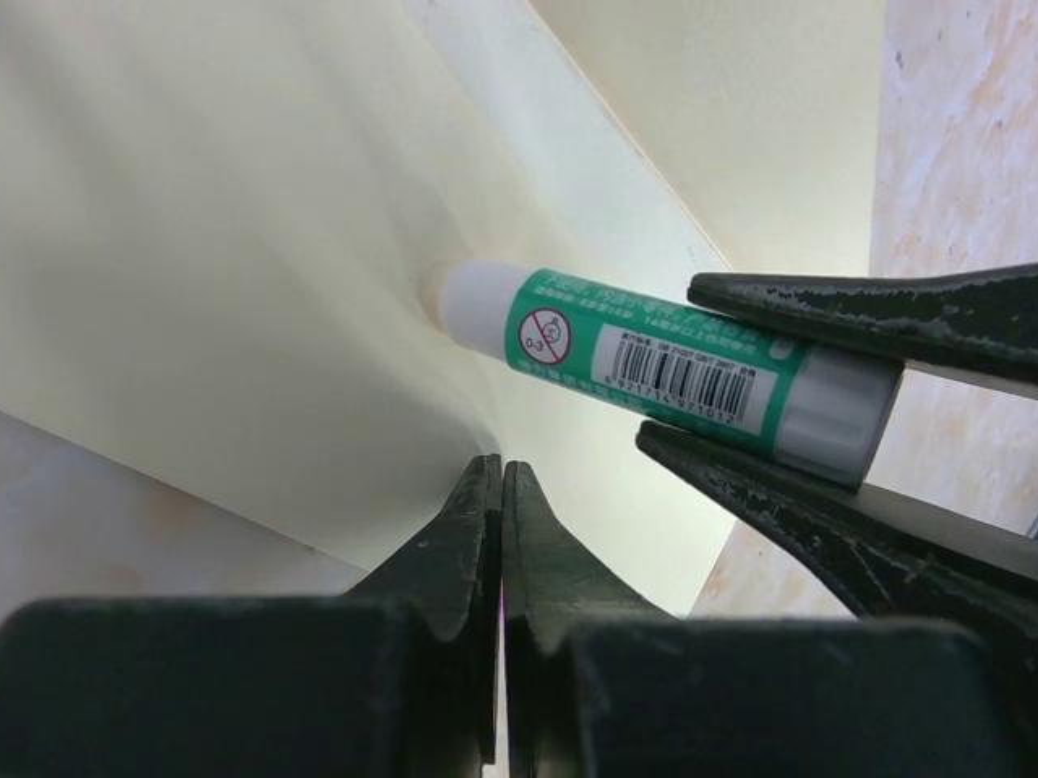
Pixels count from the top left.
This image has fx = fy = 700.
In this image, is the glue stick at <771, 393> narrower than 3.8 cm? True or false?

True

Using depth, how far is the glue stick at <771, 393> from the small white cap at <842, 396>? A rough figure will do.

Approximately 1 cm

